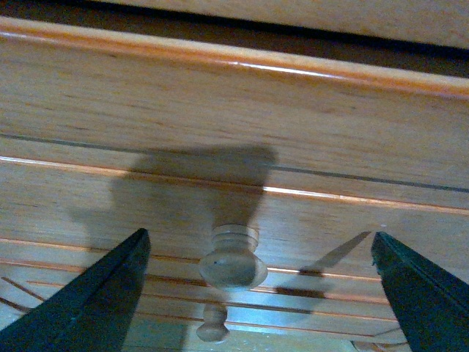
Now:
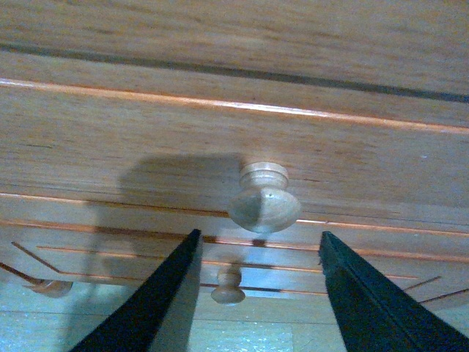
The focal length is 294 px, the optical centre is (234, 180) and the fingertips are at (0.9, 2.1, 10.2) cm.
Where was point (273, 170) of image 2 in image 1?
[242, 233]
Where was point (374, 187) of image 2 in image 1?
[341, 246]
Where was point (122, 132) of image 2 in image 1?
[101, 198]
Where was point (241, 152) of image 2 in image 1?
[212, 216]
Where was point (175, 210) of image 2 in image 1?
[160, 257]
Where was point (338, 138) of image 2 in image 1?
[300, 210]
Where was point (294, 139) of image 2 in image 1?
[259, 209]
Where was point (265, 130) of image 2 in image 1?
[232, 201]
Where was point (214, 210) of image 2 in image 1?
[194, 258]
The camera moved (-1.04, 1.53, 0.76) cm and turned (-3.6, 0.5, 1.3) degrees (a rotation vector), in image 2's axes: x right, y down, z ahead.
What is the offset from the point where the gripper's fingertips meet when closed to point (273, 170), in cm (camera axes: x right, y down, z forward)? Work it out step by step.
Same point in image 1: (242, 233)
Lens distortion: small
Without the rotation = (242, 233) rotated by (3.6, -0.5, -1.3) degrees = (240, 214)
Parallax in y = 214 - 170 = 44 px
Pixels from centre = 214 - 180 = 34 px
Depth = (focal length · move down - pixels from centre · move ahead) / parallax = (294 · 1.53 - 34 · 0.76) / 44 = (449.82 - 25.84) / 44 = 423.98 / 44 = 9.6 cm
Right of the camera = (x - centre x) · depth / focal length = (273 - 234) · 9.6 / 294 = 1.3 cm
Down from the camera = (y - centre y) · depth / focal length = (170 - 180) · 9.6 / 294 = -0.3 cm
From the fingertips = (right, down, depth) - fingertips = (1.3, -0.3, 9.6) - (0.9, 2.1, 10.2) = (0.4, -2.4, -0.6) cm
If I closed now, would that point be between the fingertips? no
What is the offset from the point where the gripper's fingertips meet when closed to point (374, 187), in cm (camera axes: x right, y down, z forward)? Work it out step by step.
Same point in image 1: (341, 246)
Lens distortion: small
Without the rotation = (341, 246) rotated by (3.6, -0.5, -1.3) degrees = (338, 224)
Parallax in y = 224 - 187 = 37 px
Pixels from centre = 224 - 180 = 44 px
Depth = (focal length · move down - pixels from centre · move ahead) / parallax = (294 · 1.53 - 44 · 0.76) / 37 = (449.82 - 33.44) / 37 = 416.38 / 37 = 11.3 cm
Right of the camera = (x - centre x) · depth / focal length = (374 - 234) · 11.3 / 294 = 5.4 cm
Down from the camera = (y - centre y) · depth / focal length = (187 - 180) · 11.3 / 294 = 0.3 cm
From the fingertips = (right, down, depth) - fingertips = (5.4, 0.3, 11.3) - (0.9, 2.1, 10.2) = (4.5, -1.8, 1.1) cm
If I closed now, would that point be between the fingertips? no
